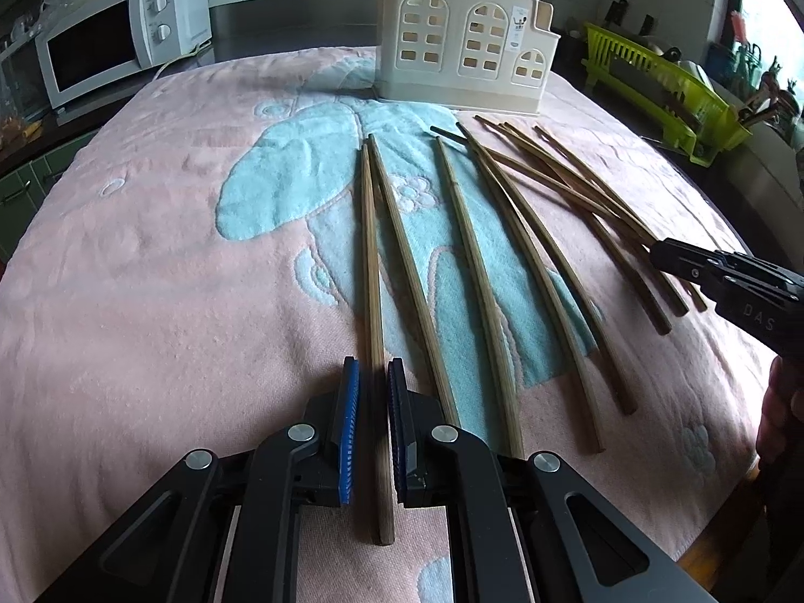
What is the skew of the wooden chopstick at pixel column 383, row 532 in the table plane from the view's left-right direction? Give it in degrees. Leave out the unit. 85
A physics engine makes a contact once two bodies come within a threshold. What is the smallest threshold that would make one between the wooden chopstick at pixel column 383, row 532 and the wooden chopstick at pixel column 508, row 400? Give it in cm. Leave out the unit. 4.0
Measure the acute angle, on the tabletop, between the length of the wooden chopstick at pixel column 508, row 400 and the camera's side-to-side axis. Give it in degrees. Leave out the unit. 82
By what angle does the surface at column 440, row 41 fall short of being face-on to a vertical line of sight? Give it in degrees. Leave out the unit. 90
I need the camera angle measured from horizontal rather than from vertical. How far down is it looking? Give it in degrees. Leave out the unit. 54
